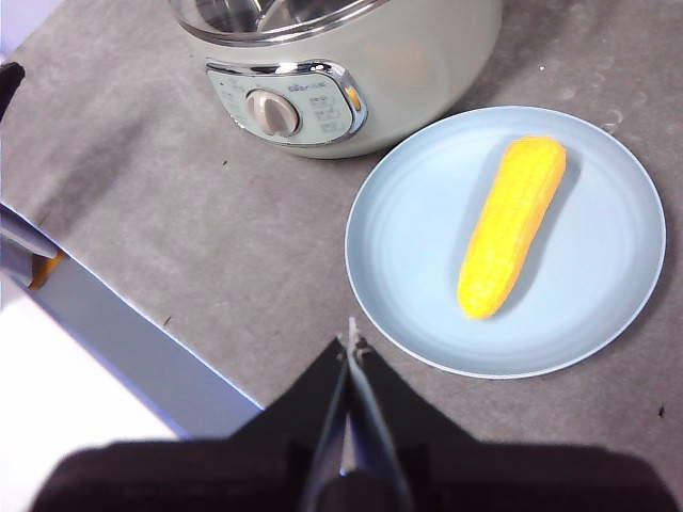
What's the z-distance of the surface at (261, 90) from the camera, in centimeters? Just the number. 32.8
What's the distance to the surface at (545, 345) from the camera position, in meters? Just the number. 0.292
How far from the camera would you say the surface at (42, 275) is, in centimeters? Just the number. 150.6
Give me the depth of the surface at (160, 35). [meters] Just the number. 0.599
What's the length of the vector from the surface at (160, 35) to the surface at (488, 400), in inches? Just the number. 22.4
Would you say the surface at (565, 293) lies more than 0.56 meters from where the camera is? Nope
